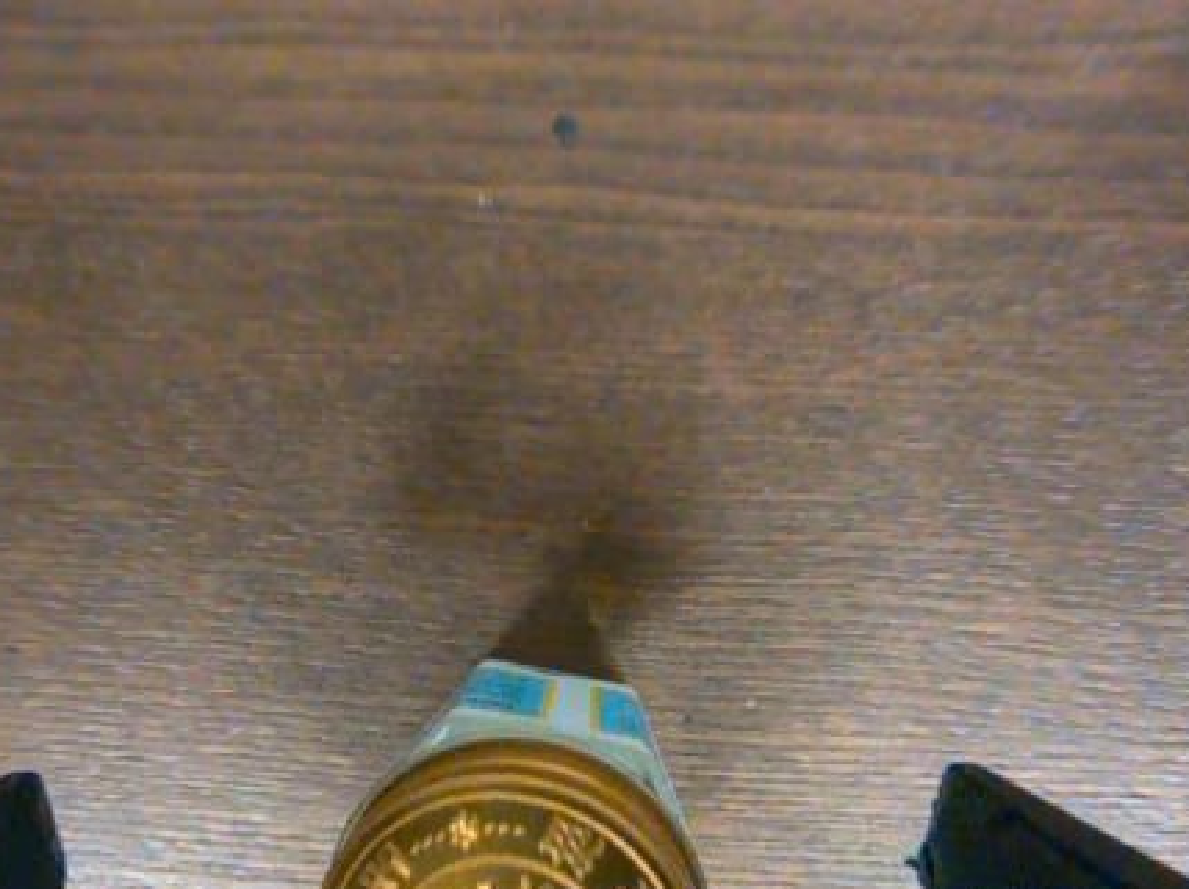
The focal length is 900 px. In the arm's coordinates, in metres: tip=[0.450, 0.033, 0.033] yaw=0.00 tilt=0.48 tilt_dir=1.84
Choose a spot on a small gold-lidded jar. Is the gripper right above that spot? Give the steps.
Small gold-lidded jar: at (514, 876)
Spot straight below the gripper: (492, 819)
Error right in the image ≈ 0.004 m
Error up in the image ≈ -0.002 m
Image right, in the arm's axes = (cos(yaw), sin(yaw)) = (cos(0.00), sin(0.00)) = (1.000, 0.000)
Image up, in the arm's axes = (-sin(yaw), cos(yaw)) = (0.000, 1.000)
Move = error right × image right + error up × image up = 0.004 × (1.000, 0.000) + (-0.002) × (0.000, 1.000) = (0.004, -0.002) m
New position = tip + move = (0.450, 0.033) + (0.004, -0.002) = (0.454, 0.031) m
Distance to move = √(0.004² + (-0.002)²) = 0.004 m
Lined up (within 0.02 m)? 0.004 < 0.02, so yes
